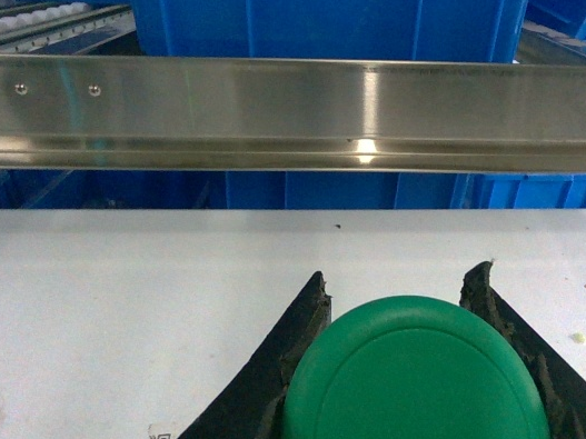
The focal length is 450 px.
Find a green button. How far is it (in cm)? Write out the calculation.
Location: (415, 376)
Edges: (296, 368), (527, 368)
Size in the image = 527 - 296 = 231 px
Real size ≈ 3.5 cm
Depth = focal length · real size / size in the image = 450 · 3.5 / 231 = 6.8 cm
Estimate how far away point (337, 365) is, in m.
0.067
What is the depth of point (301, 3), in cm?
34.8
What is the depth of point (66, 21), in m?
0.717
